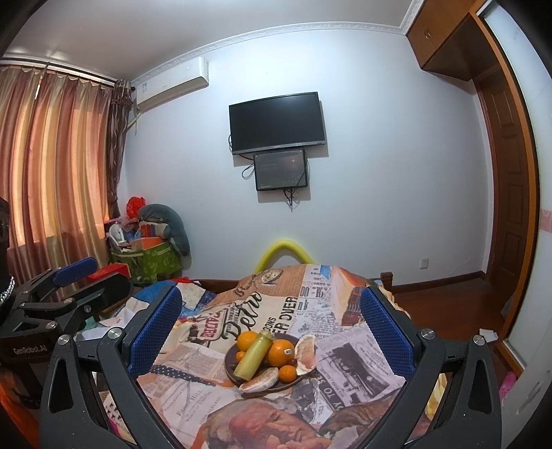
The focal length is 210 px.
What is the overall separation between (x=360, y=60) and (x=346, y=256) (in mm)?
1727

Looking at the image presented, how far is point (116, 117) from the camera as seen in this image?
1616 millimetres

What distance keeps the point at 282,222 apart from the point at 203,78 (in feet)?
4.825

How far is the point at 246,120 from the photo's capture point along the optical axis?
1525 millimetres

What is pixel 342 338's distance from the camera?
0.471m

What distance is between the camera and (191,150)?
1746 millimetres

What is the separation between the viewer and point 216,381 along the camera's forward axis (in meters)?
0.358

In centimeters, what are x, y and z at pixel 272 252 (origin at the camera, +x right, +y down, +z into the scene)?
(2.2, 18.7, 172.2)

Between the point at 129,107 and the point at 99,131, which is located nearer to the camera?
the point at 99,131

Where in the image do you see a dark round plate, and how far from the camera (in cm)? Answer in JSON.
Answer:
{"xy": [228, 366], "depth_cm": 39.9}

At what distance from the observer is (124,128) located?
1.745 meters

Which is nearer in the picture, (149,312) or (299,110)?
(149,312)

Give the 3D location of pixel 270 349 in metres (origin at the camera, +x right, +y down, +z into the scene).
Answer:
(0.002, 0.250, 0.397)

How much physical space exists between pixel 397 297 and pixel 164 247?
209.9 centimetres

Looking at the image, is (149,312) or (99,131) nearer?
(149,312)

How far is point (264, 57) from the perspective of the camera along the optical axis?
144.9 centimetres

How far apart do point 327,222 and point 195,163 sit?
1.237m

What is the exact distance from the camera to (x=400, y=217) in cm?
149.9
